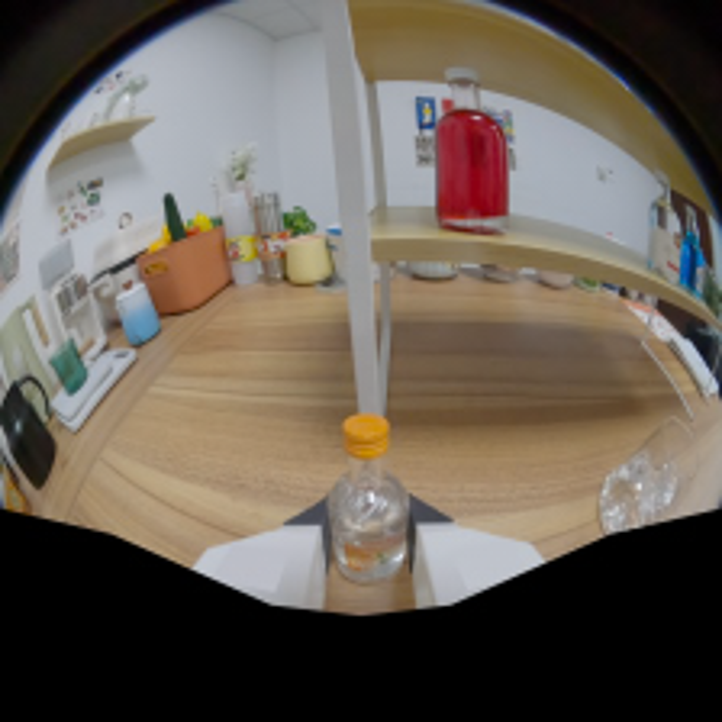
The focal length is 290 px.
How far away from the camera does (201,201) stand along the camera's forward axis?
894 millimetres

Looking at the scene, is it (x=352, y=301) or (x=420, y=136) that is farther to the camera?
(x=420, y=136)

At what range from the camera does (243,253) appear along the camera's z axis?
0.533 m

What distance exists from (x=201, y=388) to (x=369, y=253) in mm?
274

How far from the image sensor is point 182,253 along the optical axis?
0.423 metres

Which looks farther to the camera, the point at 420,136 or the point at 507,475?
the point at 420,136

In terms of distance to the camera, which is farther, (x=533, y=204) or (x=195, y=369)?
(x=533, y=204)

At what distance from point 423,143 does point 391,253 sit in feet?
6.237

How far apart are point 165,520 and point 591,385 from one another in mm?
442

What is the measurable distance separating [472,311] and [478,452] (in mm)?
262

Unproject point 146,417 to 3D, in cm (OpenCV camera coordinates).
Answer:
(-25.0, 6.3, 25.2)

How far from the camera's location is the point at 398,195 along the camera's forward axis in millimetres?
1613

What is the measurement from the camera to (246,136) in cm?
106.8

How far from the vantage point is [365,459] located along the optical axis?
0.302ft

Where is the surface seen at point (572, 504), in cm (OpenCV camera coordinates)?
(15.7, 10.6, 14.3)

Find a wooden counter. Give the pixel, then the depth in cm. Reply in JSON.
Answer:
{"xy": [485, 378], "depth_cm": 27.2}

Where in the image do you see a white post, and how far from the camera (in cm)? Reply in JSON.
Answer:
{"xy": [359, 243], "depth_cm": 10.8}

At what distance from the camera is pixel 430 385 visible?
0.272 metres

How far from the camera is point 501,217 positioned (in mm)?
114
